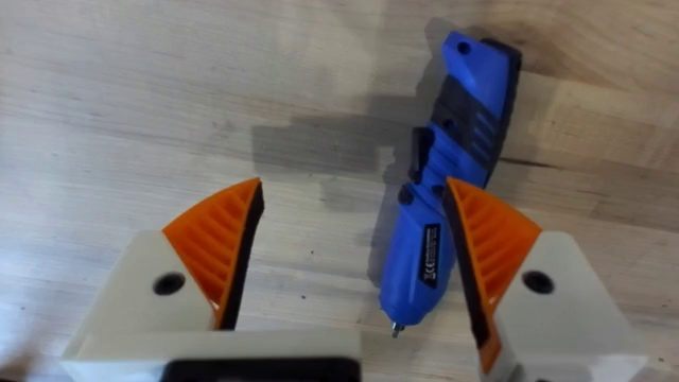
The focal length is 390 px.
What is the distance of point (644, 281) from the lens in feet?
1.061

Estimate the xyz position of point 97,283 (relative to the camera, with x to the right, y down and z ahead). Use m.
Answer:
(-0.205, 0.082, 0.322)

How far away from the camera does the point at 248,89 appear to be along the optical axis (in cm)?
24.9

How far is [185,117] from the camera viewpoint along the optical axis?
25.7 centimetres

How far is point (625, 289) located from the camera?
327 mm

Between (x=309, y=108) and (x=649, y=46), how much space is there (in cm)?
21.2

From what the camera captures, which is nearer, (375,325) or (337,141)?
(337,141)

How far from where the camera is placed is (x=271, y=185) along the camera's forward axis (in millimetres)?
279

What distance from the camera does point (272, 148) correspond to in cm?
26.8

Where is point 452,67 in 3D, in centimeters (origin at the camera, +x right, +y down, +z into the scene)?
(5.9, -6.5, 21.3)

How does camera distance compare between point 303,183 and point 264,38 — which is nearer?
point 264,38

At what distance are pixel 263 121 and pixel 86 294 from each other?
222mm

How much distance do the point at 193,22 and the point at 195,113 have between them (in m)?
0.056

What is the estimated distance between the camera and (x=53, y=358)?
0.359 m

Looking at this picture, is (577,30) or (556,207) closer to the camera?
(577,30)

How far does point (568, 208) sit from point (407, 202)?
0.125m

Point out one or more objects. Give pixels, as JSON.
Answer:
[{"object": "screwdriver", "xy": [446, 239]}]

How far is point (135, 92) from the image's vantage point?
0.820 feet
